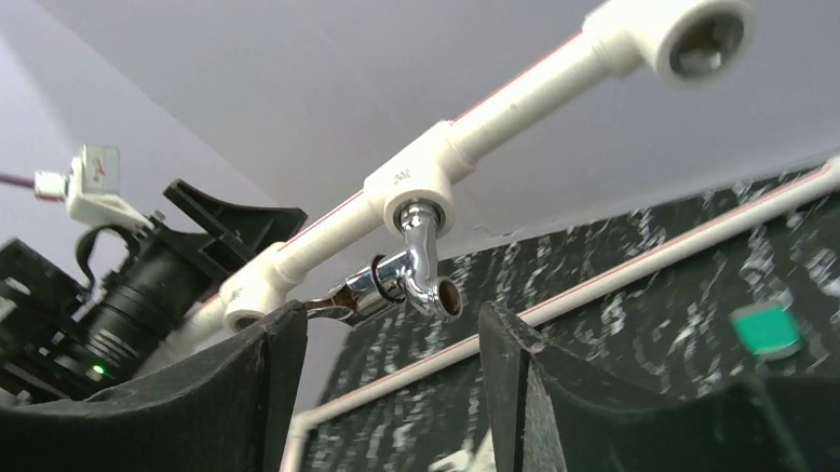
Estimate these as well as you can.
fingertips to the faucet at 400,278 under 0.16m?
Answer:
yes
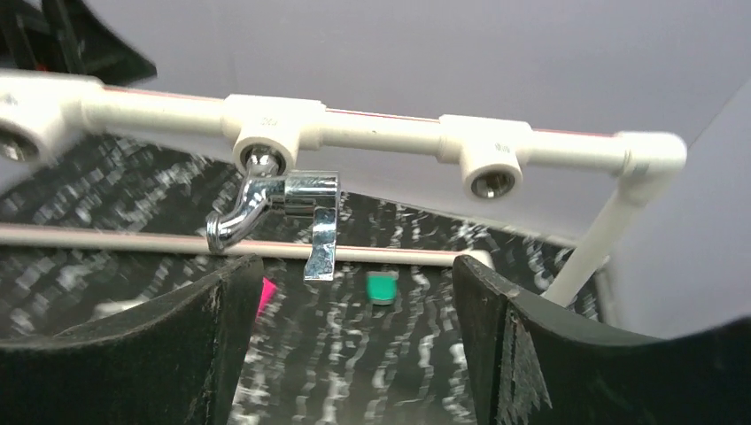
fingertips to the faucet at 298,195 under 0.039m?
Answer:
no
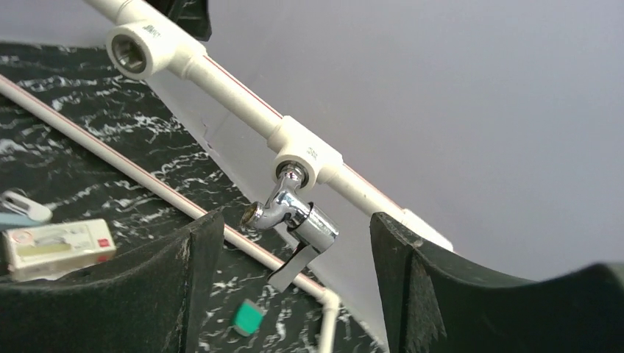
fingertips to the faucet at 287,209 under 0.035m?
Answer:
no
